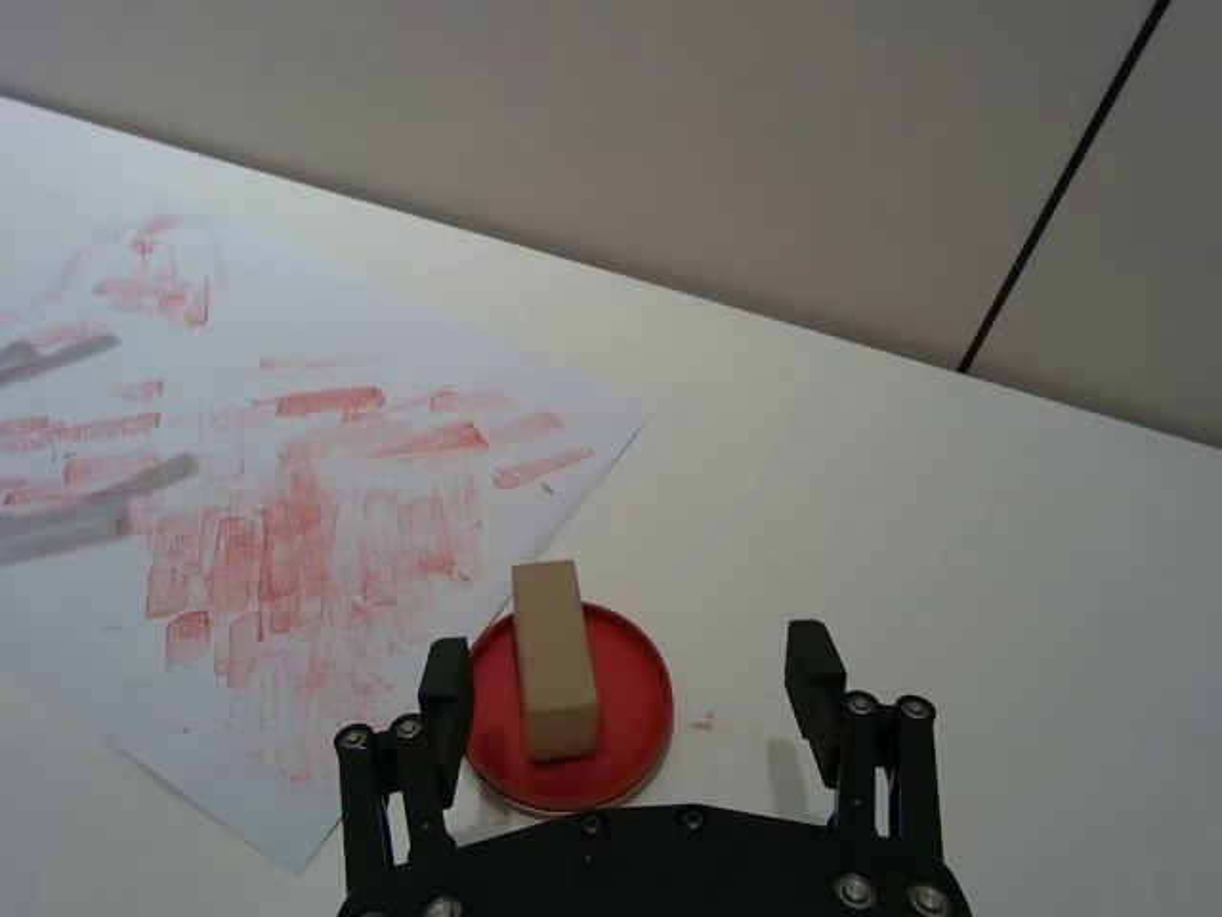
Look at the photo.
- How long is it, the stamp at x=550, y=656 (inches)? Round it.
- It's about 2 in long.
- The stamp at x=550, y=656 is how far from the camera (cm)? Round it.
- 20 cm.
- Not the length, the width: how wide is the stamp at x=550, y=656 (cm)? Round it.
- Just about 2 cm.
